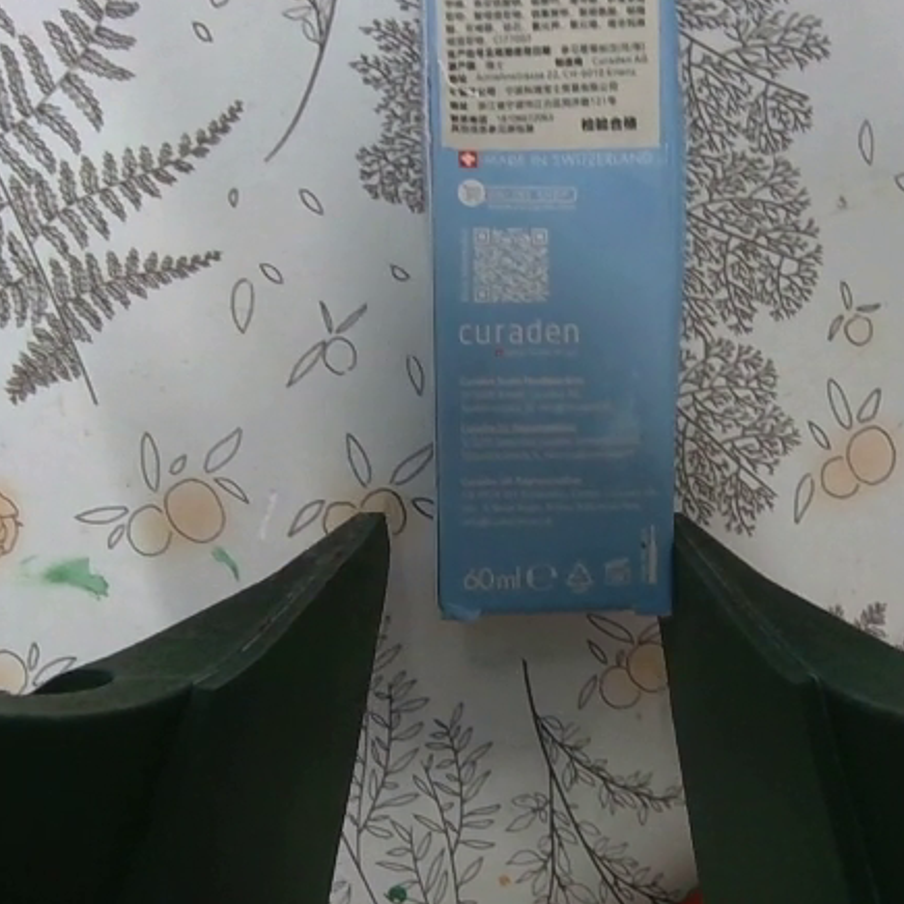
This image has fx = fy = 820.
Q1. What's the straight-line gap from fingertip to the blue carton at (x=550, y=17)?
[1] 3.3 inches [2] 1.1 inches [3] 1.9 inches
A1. [1] 3.3 inches

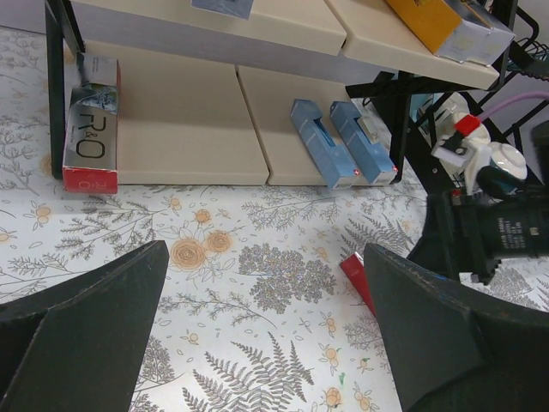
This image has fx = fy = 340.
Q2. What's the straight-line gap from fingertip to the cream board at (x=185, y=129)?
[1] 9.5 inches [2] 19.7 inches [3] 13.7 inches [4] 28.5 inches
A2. [3] 13.7 inches

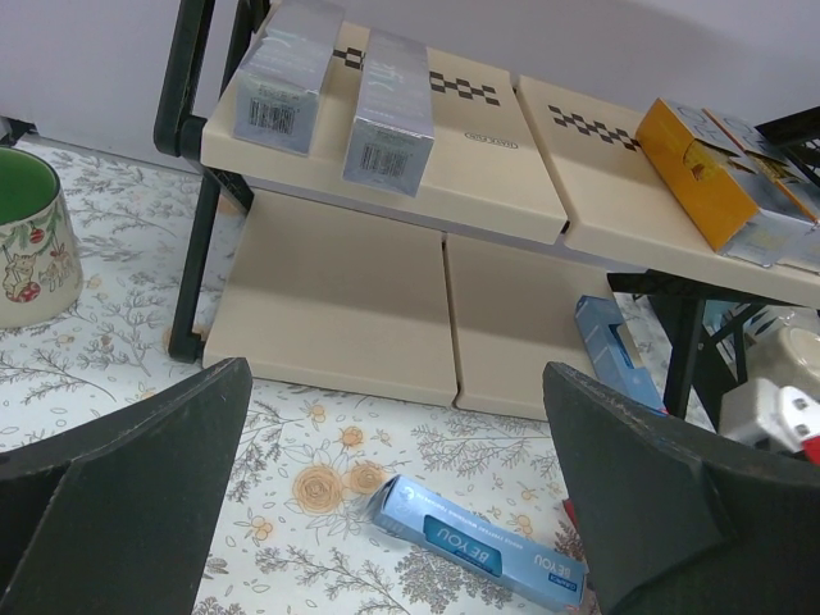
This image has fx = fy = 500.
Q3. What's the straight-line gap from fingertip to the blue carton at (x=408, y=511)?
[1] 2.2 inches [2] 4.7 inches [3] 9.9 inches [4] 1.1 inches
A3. [3] 9.9 inches

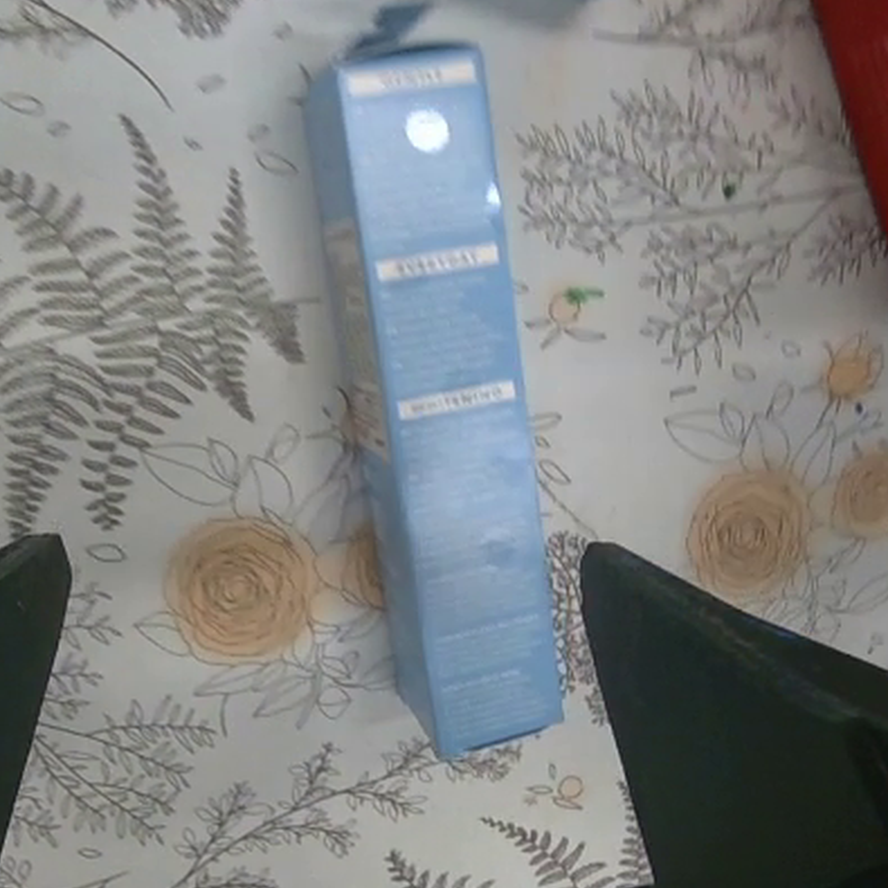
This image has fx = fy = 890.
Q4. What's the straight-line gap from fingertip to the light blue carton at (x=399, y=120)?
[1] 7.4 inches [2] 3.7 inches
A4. [2] 3.7 inches

